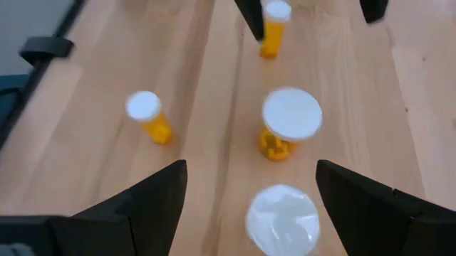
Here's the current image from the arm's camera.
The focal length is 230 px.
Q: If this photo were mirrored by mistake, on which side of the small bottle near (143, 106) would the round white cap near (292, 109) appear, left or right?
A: left
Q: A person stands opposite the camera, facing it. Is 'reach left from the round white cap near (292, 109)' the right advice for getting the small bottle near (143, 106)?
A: no
